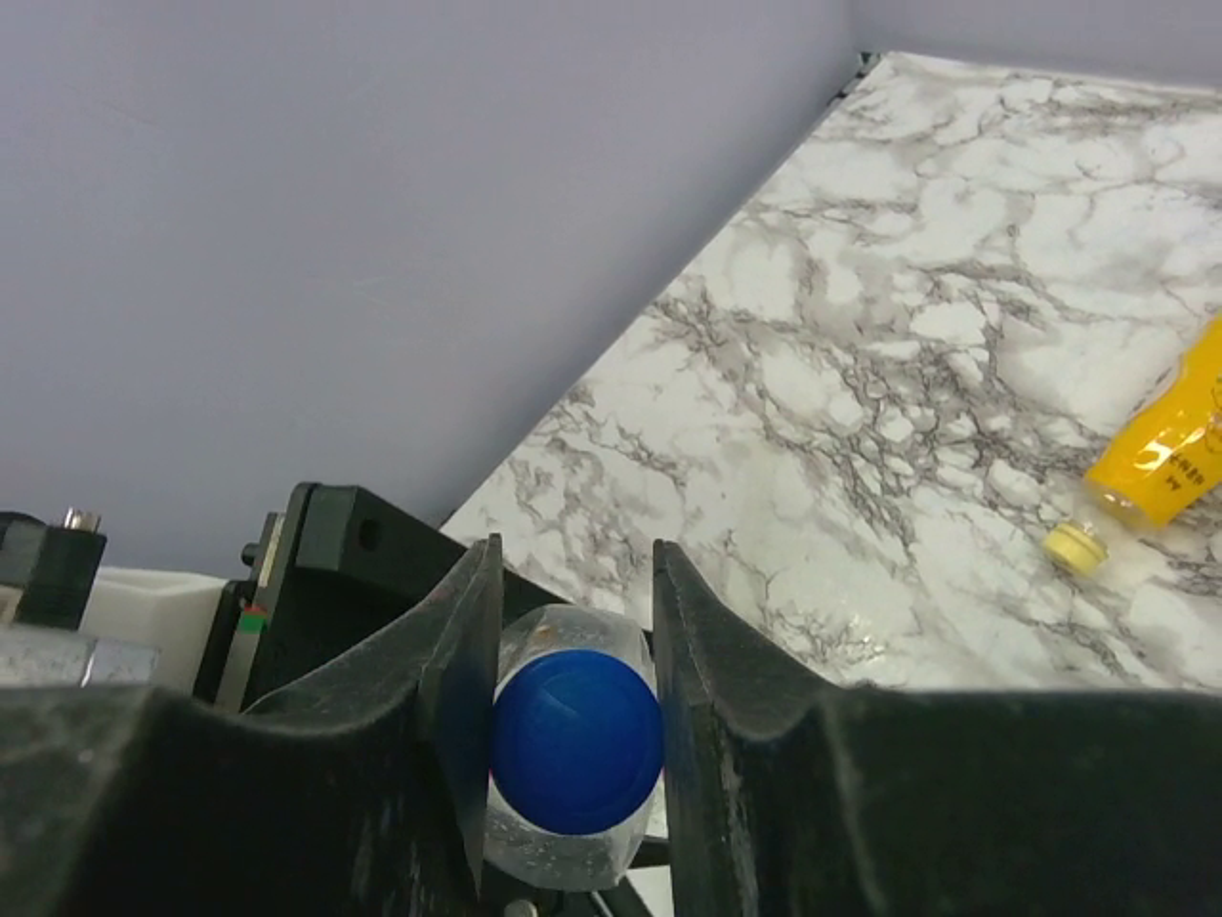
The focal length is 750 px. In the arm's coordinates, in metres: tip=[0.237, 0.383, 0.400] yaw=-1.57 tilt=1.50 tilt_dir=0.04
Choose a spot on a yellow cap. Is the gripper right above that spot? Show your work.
Yellow cap: pixel (1072, 545)
Where the gripper would land: (917, 839)
Gap right in the picture ≈ 0.125 m
Gap up in the picture ≈ 0.140 m
Picture right, in the arm's axes = (cos(yaw), sin(yaw)) = (cos(-1.57), sin(-1.57)) = (0.001, -1.000)
Picture up, in the arm's axes = (-sin(yaw), cos(yaw)) = (1.000, 0.001)
Move = gap right × picture right + gap up × picture up = 0.125 × (0.001, -1.000) + 0.140 × (1.000, 0.001) = (0.140, -0.125) m
Goal = tip + move = (0.237, 0.383) + (0.140, -0.125) = (0.377, 0.258) m
Distance to move = √(0.140² + (-0.125)²) = 0.188 m
Lined up (within 0.02 m)? 0.188 ≥ 0.02, so no
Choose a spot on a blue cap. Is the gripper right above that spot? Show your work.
Blue cap: pixel (575, 717)
Where the gripper would land: (917, 839)
Gap right in the picture ≈ 0.008 m (measured parallel to the ground, though from here the point appears left of the landing spot)
Gap up in the picture ≈ -0.036 m (measured parallel to the ground, though from here the point appears above the landing spot)
Picture right, in the arm's axes = (cos(yaw), sin(yaw)) = (cos(-1.57), sin(-1.57)) = (0.001, -1.000)
Picture up, in the arm's axes = (-sin(yaw), cos(yaw)) = (1.000, 0.001)
Move = gap right × picture right + gap up × picture up = 0.008 × (0.001, -1.000) + (-0.036) × (1.000, 0.001) = (-0.036, -0.008) m
Goal = tip + move = (0.237, 0.383) + (-0.036, -0.008) = (0.201, 0.375) m
Distance to move = √((-0.036)² + (-0.008)²) = 0.037 m
Lined up (within 0.02 m)? 0.037 ≥ 0.02, so no
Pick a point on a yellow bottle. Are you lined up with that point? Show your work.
Yellow bottle: pixel (1165, 459)
Where the gripper would land: (917, 839)
Gap right in the picture ≈ 0.181 m
Gap up in the picture ≈ 0.168 m
Picture right, in the arm's axes = (cos(yaw), sin(yaw)) = (cos(-1.57), sin(-1.57)) = (0.001, -1.000)
Picture up, in the arm's axes = (-sin(yaw), cos(yaw)) = (1.000, 0.001)
Move = gap right × picture right + gap up × picture up = 0.181 × (0.001, -1.000) + 0.168 × (1.000, 0.001) = (0.168, -0.181) m
Goal = tip + move = (0.237, 0.383) + (0.168, -0.181) = (0.405, 0.202) m
Distance to move = √(0.168² + (-0.181)²) = 0.247 m
Lined up (within 0.02 m)? 0.247 ≥ 0.02, so no
